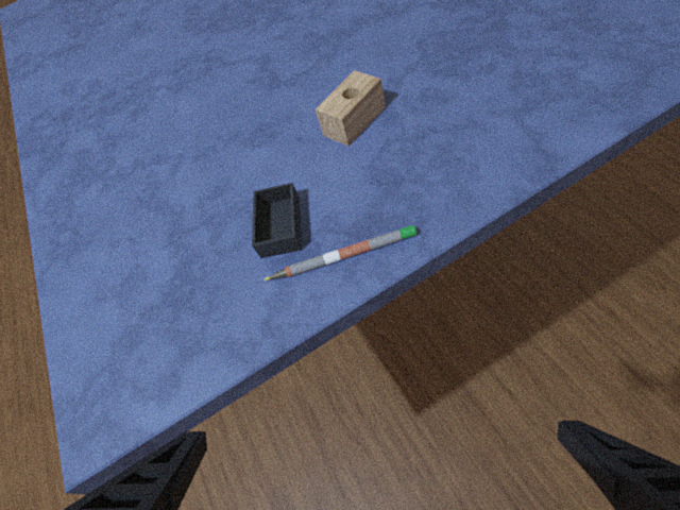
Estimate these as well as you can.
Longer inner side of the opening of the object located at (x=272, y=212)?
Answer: 62 mm.
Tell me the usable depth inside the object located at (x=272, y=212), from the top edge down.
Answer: 20 mm.
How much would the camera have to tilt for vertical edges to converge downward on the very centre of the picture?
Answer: 34 degrees.
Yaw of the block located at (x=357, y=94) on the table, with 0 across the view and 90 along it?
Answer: 51 degrees.
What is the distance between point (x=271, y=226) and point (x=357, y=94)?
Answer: 172 mm.
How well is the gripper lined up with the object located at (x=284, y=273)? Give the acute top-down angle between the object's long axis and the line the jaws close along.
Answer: 12 degrees.
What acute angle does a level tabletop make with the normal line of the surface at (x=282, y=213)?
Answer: 90 degrees.
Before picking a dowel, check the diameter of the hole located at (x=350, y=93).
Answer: 18 mm.
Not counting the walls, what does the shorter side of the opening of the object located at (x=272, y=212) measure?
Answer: 36 mm.
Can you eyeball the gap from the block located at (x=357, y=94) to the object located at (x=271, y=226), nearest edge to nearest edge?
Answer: 80 mm.
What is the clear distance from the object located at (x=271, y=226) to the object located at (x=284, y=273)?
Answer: 17 mm.
